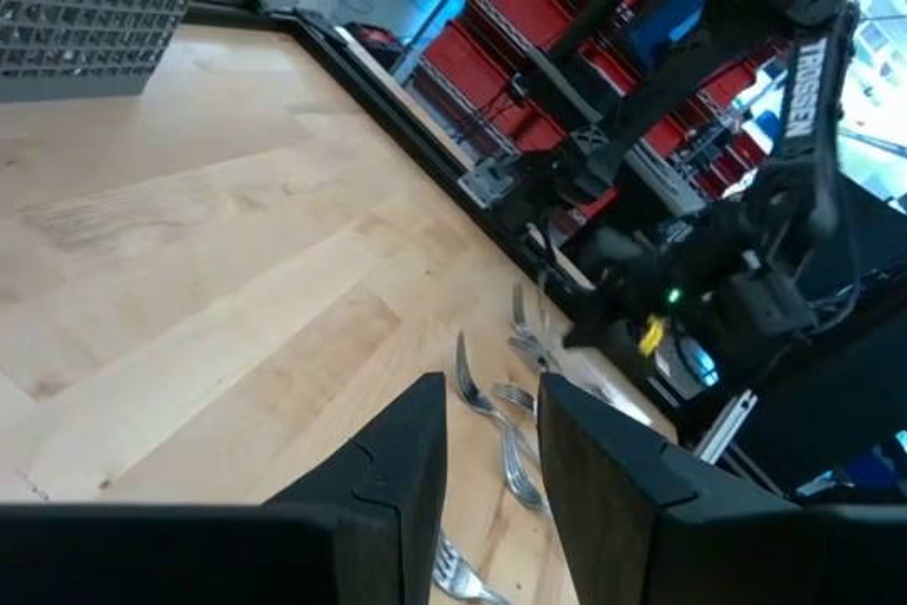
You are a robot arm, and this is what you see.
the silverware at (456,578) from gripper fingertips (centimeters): 25.9
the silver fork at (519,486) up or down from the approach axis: down
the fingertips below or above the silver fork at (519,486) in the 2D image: above
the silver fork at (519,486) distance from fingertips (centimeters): 33.7
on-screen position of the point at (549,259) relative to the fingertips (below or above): above
